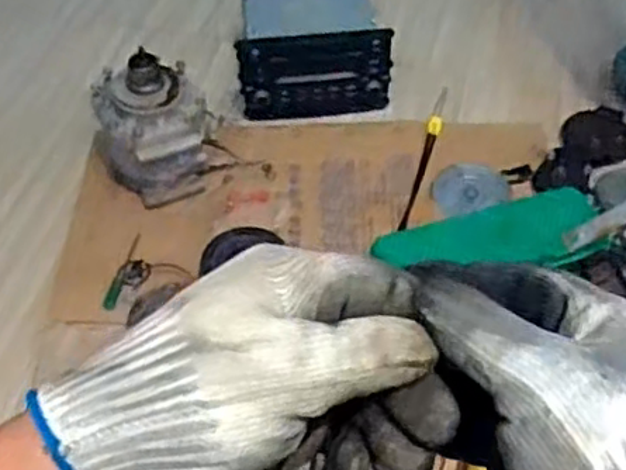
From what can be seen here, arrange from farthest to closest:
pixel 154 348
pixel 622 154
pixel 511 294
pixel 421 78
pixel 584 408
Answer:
pixel 421 78, pixel 622 154, pixel 511 294, pixel 154 348, pixel 584 408

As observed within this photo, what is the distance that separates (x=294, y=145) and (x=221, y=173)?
12.0 cm

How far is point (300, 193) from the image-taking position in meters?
1.120

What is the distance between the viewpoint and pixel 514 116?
1.229m

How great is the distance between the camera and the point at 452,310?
0.286m

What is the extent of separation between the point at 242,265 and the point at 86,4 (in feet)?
4.223

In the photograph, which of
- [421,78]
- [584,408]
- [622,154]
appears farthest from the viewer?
[421,78]

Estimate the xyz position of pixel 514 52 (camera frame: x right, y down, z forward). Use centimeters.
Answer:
(31.6, -28.6, 131.8)

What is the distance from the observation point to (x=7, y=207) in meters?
1.134

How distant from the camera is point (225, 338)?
0.883ft

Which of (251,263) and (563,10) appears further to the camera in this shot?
(563,10)

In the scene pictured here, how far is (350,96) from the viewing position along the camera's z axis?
119.5 cm

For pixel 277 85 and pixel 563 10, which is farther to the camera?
pixel 563 10

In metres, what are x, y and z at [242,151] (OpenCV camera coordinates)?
(-0.098, -0.116, 1.179)

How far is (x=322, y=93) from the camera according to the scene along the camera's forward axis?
1.193 m

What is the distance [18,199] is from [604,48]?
2.935 feet

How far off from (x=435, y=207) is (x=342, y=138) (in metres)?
0.192

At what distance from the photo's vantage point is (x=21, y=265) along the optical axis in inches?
42.15

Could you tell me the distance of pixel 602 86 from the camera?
1.248 metres

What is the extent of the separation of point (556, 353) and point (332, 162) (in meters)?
0.912

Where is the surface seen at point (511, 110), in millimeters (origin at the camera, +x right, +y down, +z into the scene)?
(292, -184, 1235)

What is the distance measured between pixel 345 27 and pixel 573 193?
383mm
